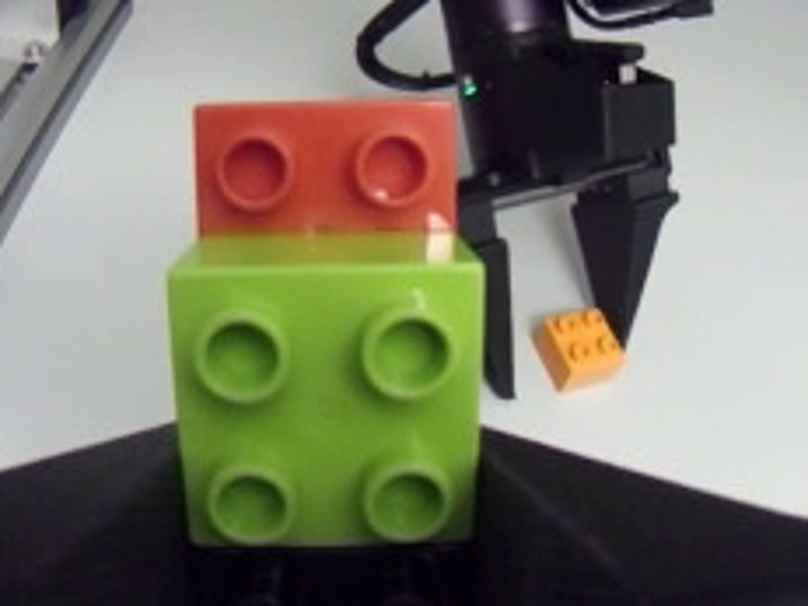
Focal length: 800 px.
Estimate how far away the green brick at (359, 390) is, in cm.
8.5
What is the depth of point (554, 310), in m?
0.395
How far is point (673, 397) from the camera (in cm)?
36.6
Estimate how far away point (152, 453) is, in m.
0.083
